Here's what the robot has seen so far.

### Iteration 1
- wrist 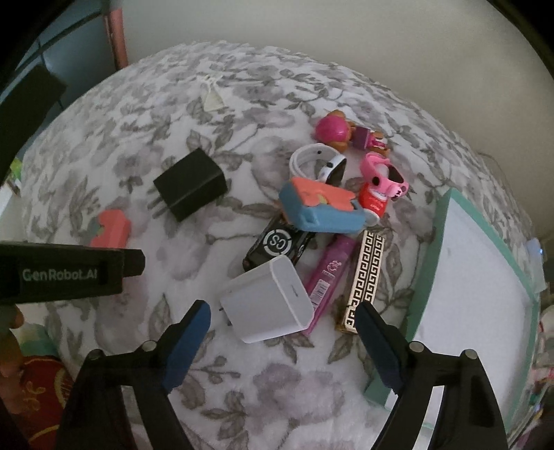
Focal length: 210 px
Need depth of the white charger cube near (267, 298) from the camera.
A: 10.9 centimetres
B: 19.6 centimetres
A
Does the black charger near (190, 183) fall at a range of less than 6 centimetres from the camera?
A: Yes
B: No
B

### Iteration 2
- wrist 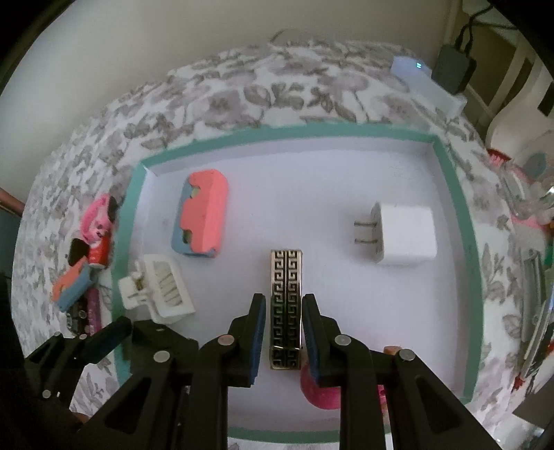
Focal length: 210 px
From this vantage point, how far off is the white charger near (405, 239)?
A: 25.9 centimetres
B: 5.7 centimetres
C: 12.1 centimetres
C
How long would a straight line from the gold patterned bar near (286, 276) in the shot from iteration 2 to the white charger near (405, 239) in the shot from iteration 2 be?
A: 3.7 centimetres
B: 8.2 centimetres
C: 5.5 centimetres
B

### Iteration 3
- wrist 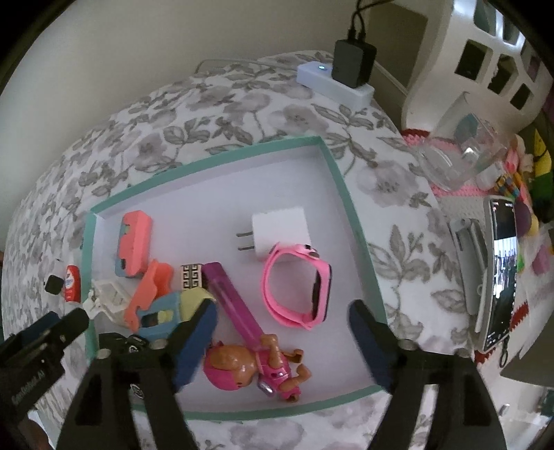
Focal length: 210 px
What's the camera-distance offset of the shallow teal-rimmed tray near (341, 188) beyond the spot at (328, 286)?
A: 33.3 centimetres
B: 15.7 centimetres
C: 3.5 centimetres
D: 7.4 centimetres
C
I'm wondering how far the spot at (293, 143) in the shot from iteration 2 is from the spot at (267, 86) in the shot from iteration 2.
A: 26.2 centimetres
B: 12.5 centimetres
B
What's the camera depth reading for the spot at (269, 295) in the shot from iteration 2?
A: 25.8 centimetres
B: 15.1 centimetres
B

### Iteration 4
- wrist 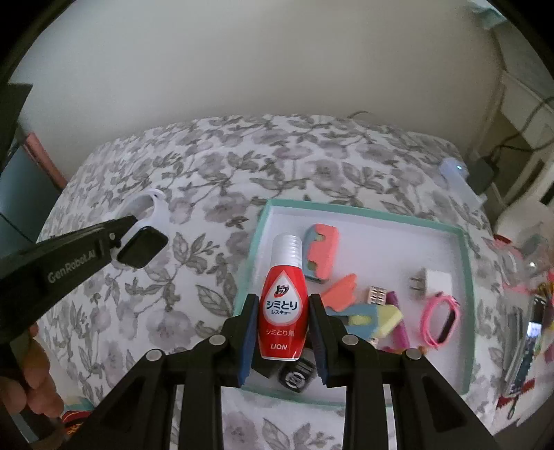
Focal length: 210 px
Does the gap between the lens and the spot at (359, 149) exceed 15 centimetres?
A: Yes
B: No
A
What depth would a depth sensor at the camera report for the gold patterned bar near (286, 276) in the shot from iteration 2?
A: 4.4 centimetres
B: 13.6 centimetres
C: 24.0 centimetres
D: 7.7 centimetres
B
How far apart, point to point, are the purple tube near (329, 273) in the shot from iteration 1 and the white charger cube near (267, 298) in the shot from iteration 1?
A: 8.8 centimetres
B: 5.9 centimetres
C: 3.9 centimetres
B
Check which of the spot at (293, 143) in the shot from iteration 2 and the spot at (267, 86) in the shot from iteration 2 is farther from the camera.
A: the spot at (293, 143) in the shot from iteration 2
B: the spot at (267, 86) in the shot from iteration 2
B
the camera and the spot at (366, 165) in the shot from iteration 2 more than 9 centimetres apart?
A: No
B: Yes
B
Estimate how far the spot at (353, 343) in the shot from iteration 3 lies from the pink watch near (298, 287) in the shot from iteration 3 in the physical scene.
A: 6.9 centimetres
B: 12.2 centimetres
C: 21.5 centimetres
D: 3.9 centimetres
A
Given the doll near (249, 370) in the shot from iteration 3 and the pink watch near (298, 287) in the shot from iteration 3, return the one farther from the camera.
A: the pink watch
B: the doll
A
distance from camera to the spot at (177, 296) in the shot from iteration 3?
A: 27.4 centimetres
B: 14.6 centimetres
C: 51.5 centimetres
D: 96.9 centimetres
B
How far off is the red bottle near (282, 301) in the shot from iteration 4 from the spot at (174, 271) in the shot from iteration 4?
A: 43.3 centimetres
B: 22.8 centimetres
B
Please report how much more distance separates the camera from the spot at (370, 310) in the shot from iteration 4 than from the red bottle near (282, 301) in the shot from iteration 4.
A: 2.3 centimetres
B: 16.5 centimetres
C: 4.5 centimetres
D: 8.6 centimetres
D
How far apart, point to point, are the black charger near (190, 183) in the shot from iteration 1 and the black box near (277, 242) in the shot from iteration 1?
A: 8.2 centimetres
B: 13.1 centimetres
A
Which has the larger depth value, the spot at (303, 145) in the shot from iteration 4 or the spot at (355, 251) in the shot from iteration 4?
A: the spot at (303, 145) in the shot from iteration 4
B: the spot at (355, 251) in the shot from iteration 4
A
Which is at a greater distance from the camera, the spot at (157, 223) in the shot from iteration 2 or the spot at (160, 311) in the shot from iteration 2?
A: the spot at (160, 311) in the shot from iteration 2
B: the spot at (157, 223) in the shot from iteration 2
B
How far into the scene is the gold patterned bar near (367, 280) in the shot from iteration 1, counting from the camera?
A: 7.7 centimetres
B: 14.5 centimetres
B
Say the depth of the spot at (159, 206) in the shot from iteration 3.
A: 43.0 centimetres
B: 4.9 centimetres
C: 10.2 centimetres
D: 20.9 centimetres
D
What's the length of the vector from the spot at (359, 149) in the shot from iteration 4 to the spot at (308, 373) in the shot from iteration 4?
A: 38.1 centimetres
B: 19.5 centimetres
A
